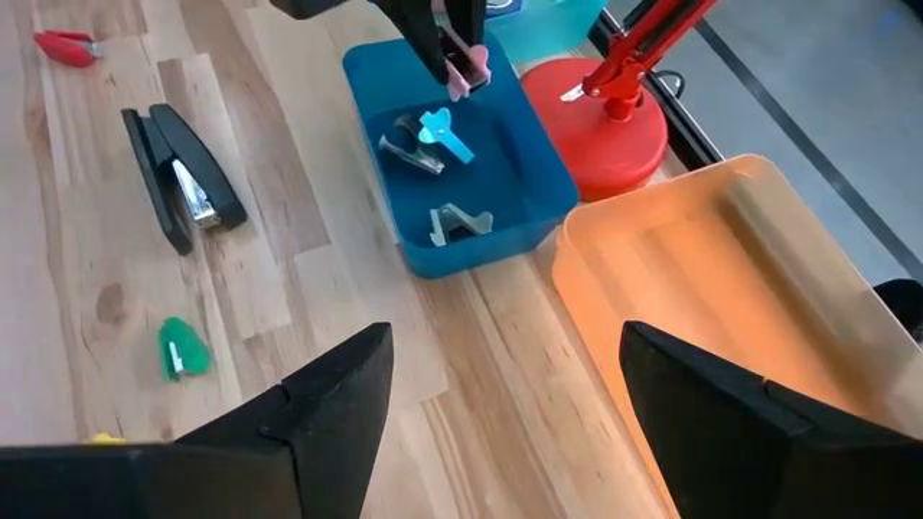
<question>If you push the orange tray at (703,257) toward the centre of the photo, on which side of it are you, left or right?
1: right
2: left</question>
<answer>1</answer>
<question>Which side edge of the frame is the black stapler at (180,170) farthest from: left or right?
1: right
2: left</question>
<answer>1</answer>
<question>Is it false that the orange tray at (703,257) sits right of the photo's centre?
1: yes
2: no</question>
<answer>2</answer>
